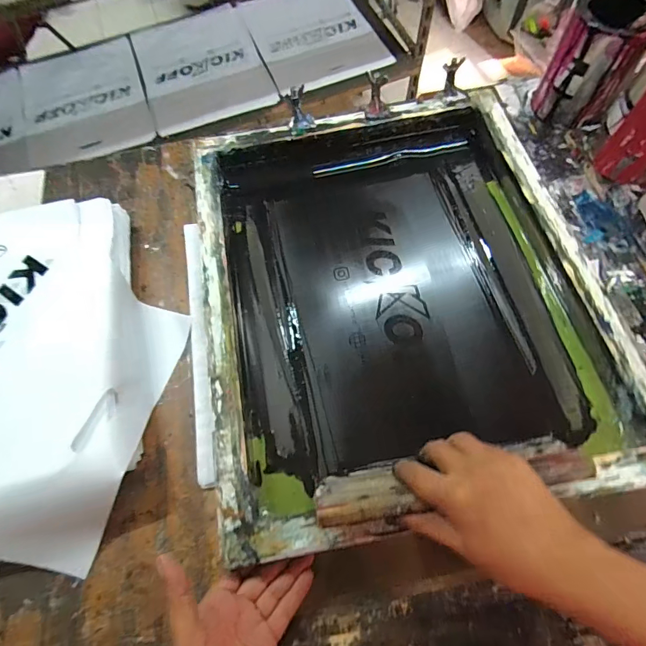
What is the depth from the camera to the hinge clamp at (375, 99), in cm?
59.8
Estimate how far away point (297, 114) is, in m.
0.58
